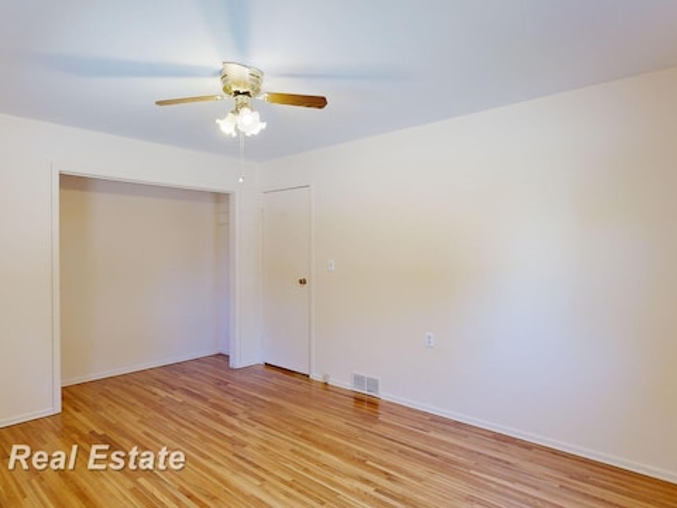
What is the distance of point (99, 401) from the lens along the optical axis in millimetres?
3447

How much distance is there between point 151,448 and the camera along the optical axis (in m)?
2.68

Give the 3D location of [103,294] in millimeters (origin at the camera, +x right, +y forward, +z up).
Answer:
(-2489, 4164, -424)

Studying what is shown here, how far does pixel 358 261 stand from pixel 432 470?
186 cm

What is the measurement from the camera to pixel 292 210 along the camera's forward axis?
446 cm

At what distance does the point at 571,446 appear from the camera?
9.32 feet

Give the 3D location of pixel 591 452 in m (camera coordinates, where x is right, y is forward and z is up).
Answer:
(1.59, 2.77, -1.25)

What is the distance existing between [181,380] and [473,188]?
129 inches

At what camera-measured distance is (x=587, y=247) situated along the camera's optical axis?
9.19 ft

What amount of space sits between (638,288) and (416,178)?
5.49 feet

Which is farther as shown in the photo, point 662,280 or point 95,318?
point 95,318

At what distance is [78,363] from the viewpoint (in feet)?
13.0

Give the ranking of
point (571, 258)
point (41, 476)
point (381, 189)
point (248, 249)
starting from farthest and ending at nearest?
point (248, 249) → point (381, 189) → point (571, 258) → point (41, 476)

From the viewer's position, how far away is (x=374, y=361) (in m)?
3.81

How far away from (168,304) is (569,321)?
3.99 meters

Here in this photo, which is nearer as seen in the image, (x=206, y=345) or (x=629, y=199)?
(x=629, y=199)

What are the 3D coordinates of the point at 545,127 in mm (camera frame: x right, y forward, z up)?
(1386, 2944, 857)

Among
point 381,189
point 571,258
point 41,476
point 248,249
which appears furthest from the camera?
point 248,249

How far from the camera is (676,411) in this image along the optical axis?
2.55m

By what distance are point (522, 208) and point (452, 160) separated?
66 cm

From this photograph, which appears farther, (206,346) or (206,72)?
(206,346)

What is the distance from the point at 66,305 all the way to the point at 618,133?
4745 mm

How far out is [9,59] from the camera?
2.05 metres
